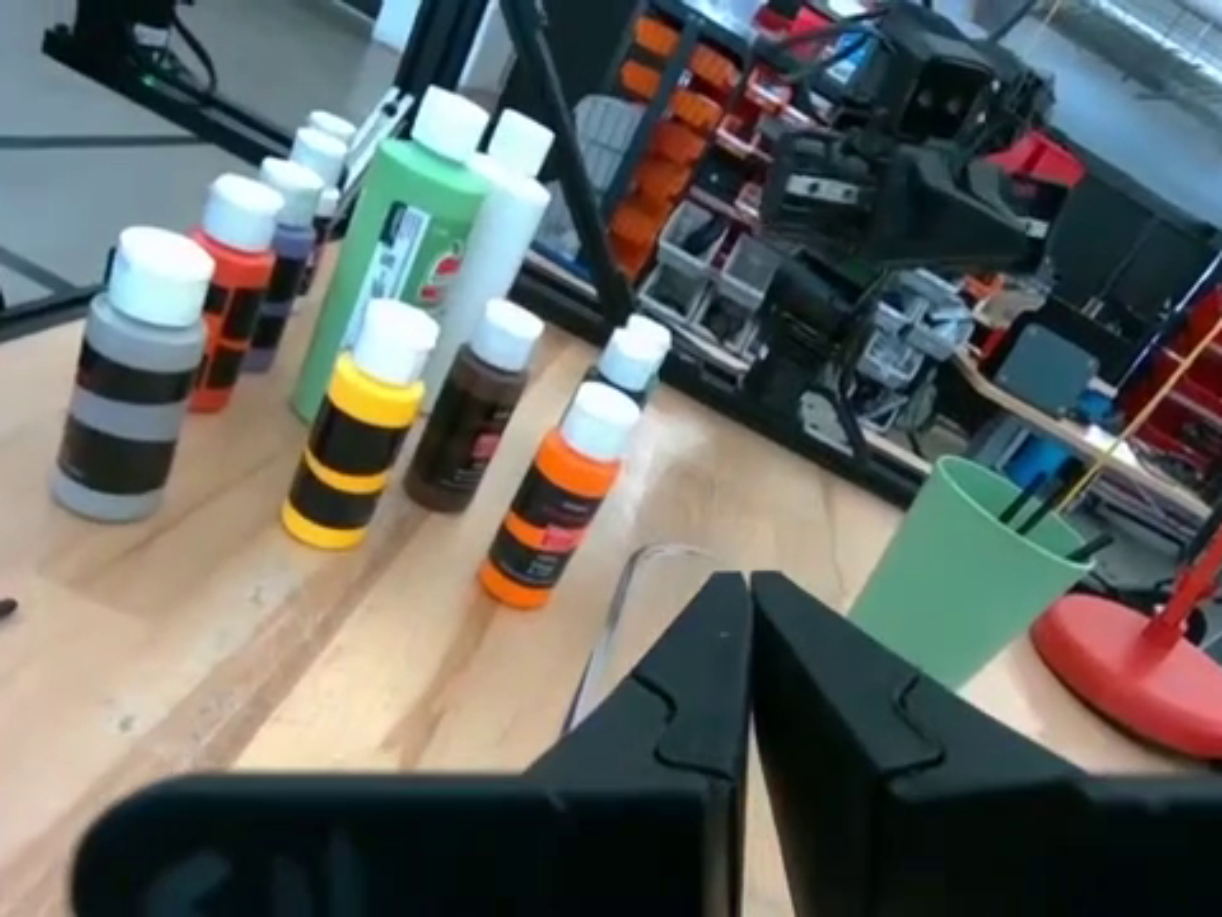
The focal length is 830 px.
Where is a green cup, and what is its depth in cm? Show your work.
Pixel: (968, 576)
Edge pixels: (897, 530), (1032, 620)
Apparent span = √((1032 - 897)² + (620 - 530)²) = 162 px
True span ≈ 7.5 cm
Depth = focal length × true span / apparent span = 830 × 7.5 / 162 = 38.4 cm
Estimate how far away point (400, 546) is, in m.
0.352
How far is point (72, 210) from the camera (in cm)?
215.8
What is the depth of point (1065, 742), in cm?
49.3
